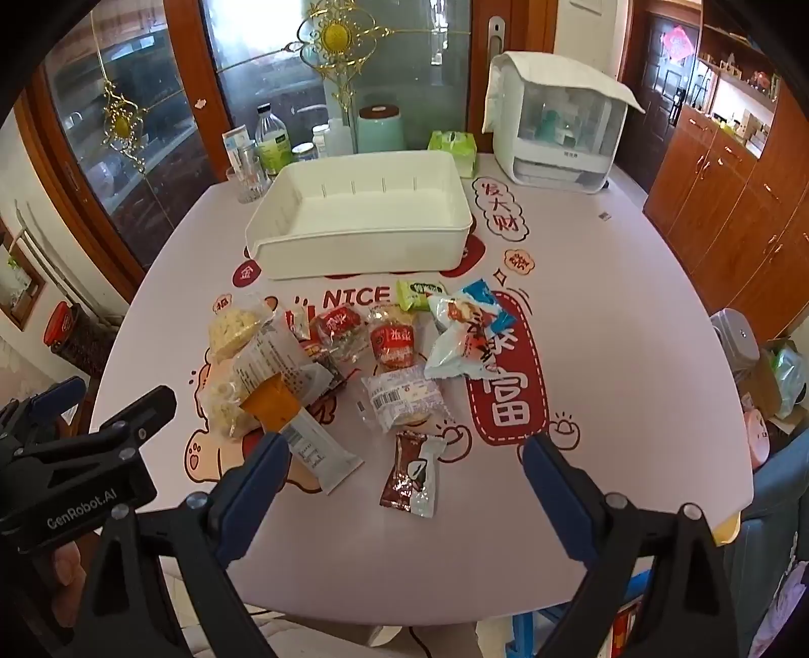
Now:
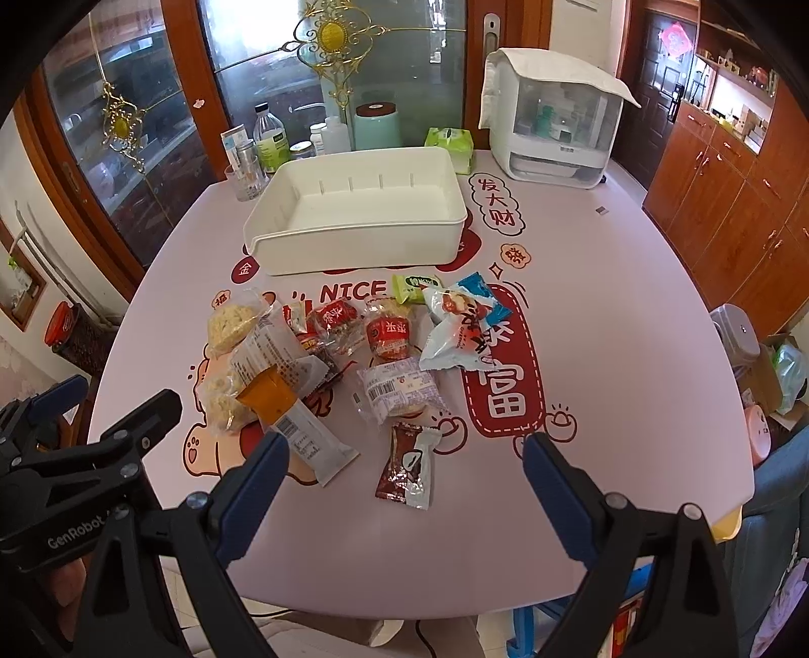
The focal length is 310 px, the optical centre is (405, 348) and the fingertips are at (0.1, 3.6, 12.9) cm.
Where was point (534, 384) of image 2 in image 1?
[538, 392]
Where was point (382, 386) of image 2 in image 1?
[387, 395]
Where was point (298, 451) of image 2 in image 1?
[302, 459]
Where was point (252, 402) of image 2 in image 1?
[255, 409]
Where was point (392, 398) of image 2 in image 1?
[397, 406]
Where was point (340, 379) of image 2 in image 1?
[344, 387]
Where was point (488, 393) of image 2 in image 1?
[493, 401]
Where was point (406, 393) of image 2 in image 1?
[411, 402]
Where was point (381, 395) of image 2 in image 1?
[386, 403]
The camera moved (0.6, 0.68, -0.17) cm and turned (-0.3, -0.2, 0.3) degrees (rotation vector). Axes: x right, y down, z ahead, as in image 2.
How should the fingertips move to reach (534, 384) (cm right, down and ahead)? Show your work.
Same point in image 1: (538, 392)
Lens distortion: small
Corrected for the turn = (538, 392) rotated by (0.3, 0.2, -0.3) degrees = (539, 390)
Shift in y = 390 - 384 = 6 px, too small to triangulate
Depth by eye ~ 33.3 cm
Right of the camera ~ 14.8 cm
Down from the camera ~ 4.1 cm
From the fingertips = (right, down, depth) - fingertips = (14.8, 4.1, 33.3) - (0.1, 3.6, 12.9) = (14.7, 0.5, 20.4) cm
Would the fingertips close on that exact spot? no
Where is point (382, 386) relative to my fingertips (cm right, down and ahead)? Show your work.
Same point in image 1: (387, 395)
Lens distortion: small
Corrected for the turn = (387, 395) rotated by (0.3, 0.2, -0.3) degrees = (388, 393)
Shift in y = 393 - 386 = 7 px, too small to triangulate
Depth by eye ~ 29.5 cm
Right of the camera = (x - centre x) * depth / focal length = (382 - 405) * 29.5 / 310 = -2.2 cm
Down from the camera = (y - centre y) * depth / focal length = (386 - 348) * 29.5 / 310 = 3.6 cm
From the fingertips = (right, down, depth) - fingertips = (-2.2, 3.6, 29.5) - (0.1, 3.6, 12.9) = (-2.3, 0.0, 16.6) cm
Would the fingertips close on that exact spot? no
